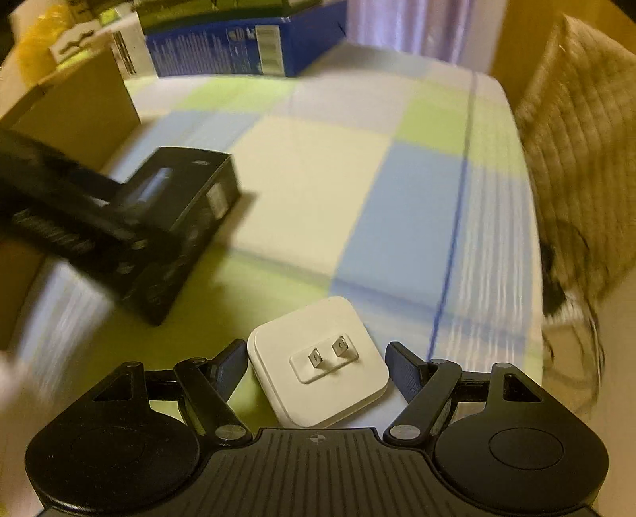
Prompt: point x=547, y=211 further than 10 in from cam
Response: Yes.

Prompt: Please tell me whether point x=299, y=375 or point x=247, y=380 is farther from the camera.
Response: Point x=247, y=380.

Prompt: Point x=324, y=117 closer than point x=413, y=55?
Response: Yes.

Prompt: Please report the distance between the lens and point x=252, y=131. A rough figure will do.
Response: Roughly 11 in.

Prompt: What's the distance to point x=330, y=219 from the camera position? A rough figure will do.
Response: Roughly 9 in.

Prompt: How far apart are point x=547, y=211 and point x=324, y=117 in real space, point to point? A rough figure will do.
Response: Roughly 18 in.

